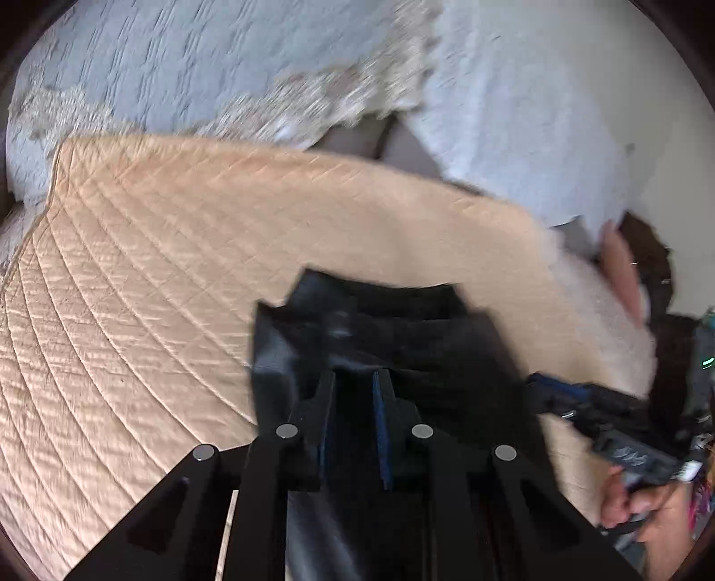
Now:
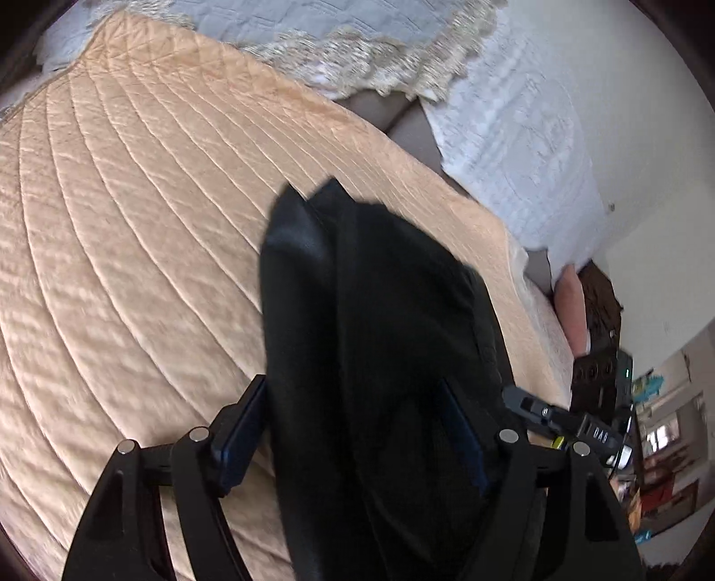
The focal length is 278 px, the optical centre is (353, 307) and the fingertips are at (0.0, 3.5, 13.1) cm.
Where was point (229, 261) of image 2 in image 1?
[227, 391]
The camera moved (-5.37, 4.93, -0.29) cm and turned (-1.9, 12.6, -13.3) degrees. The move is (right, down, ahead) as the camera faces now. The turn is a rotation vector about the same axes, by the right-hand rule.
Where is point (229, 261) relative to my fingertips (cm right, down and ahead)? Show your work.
In image 1: (227, 391)
Lens distortion: too large to triangulate
Estimated depth ≈ 13.9 cm
Right of the camera ≈ -6.7 cm
Down from the camera ≈ -2.5 cm
From the fingertips = (right, down, depth) - fingertips = (-6.7, -2.5, 13.9) - (0.0, 3.5, 13.1) = (-6.7, -6.0, 0.8) cm
Between the fingers? no
